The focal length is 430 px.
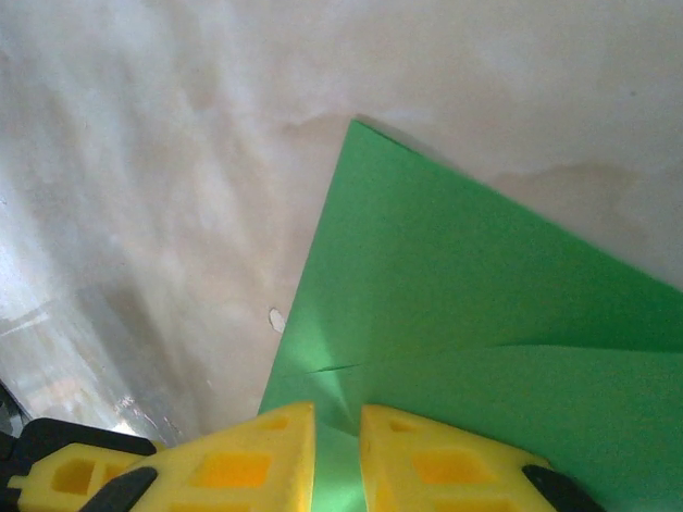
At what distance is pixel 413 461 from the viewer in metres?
0.07

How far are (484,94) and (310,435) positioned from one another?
6.6 centimetres

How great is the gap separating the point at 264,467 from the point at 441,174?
0.182 ft

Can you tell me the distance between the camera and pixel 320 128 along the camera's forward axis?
0.255 feet

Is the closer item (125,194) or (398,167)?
(398,167)

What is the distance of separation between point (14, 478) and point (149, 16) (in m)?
0.13

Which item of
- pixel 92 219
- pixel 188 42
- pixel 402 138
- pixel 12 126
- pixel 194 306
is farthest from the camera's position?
pixel 12 126

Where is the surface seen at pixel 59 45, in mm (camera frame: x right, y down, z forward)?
(-84, -63, 127)

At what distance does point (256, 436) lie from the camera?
7.3 cm

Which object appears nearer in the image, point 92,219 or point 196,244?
point 196,244

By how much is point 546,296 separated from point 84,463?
14.2cm

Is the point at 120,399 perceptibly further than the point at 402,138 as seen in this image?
Yes

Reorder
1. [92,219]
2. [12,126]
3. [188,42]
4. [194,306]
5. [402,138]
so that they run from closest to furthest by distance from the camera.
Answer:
[402,138]
[188,42]
[194,306]
[92,219]
[12,126]

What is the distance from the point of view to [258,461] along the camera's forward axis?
0.07m

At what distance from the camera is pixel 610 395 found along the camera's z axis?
6.0cm

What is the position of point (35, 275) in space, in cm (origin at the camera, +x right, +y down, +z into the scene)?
(-14.8, 0.9, 20.5)

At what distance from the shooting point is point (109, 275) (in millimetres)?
153

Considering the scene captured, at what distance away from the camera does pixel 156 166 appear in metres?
0.11

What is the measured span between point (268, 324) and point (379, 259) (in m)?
0.04

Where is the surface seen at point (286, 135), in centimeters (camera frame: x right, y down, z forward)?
(-1.1, -2.3, 8.3)

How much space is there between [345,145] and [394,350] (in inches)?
1.54

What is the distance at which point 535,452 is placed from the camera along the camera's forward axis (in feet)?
0.22

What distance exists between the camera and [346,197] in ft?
0.26
